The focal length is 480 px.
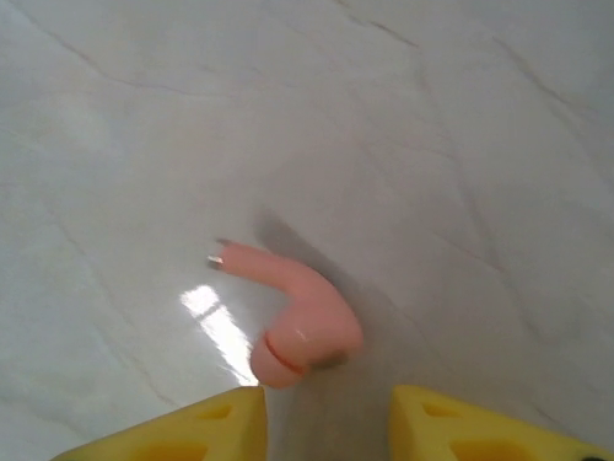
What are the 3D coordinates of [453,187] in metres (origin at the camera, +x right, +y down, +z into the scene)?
(0.028, -0.008, 0.091)

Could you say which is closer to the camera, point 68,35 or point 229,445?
point 229,445

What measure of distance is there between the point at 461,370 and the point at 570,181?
0.04 metres

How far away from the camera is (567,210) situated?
8.5 centimetres

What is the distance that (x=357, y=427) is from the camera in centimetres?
9.6

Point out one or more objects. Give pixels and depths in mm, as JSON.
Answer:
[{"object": "salmon earbud", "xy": [299, 332], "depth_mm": 93}, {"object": "tabletop", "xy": [509, 118], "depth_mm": 88}]

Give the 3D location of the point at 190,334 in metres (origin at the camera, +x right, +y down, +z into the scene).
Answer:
(-0.025, 0.023, 0.106)

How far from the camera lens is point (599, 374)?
84 millimetres

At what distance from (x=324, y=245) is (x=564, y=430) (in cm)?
5.5

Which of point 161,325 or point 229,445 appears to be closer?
point 229,445

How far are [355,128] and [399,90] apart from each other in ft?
0.04

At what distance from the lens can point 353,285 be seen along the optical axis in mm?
96

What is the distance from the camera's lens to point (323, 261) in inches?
3.86

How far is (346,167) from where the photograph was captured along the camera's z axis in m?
0.10

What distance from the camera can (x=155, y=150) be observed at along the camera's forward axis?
109 millimetres

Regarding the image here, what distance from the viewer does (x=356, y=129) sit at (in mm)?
96

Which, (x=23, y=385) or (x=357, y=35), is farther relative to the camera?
(x=23, y=385)

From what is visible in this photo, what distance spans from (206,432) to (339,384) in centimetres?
3.3
